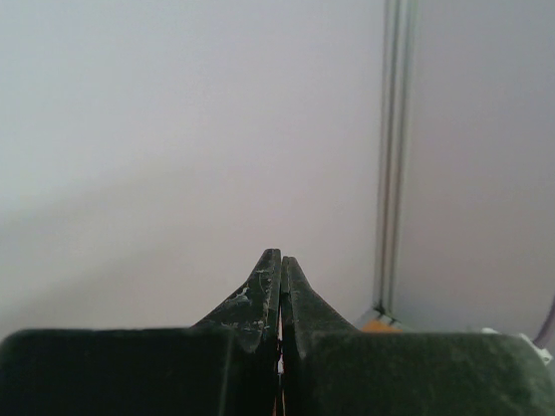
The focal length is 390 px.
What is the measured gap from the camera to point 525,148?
577 mm

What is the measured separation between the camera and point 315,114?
0.563 meters

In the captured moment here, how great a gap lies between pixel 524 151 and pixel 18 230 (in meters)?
0.650

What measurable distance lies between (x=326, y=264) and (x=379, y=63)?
0.355 meters

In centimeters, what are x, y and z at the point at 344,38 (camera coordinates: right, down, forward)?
(9.8, -24.8, 56.9)

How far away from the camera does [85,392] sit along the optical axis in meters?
0.031

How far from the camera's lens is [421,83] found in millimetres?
661

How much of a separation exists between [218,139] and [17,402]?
429 millimetres

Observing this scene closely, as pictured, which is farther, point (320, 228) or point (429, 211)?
point (429, 211)

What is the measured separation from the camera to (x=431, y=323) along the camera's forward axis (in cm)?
81.1

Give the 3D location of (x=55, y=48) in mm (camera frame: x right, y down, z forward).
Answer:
(-175, -126, 306)

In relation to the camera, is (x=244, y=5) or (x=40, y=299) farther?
(x=244, y=5)

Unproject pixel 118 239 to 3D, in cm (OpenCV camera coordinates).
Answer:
(-15.9, 3.1, 38.8)

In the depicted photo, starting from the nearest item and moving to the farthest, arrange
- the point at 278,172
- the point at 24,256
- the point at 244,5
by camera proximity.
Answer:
the point at 24,256, the point at 244,5, the point at 278,172

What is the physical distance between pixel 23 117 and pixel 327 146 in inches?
16.09

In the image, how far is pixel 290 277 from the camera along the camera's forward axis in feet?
0.380

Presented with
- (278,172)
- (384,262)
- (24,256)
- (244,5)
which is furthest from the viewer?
(384,262)

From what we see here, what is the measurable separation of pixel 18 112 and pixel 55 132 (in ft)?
0.097

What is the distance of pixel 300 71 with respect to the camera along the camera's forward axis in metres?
0.517

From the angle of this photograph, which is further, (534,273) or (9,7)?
(534,273)

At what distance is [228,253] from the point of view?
0.506 metres

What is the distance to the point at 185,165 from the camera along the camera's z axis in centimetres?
42.3

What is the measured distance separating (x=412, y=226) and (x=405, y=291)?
158mm
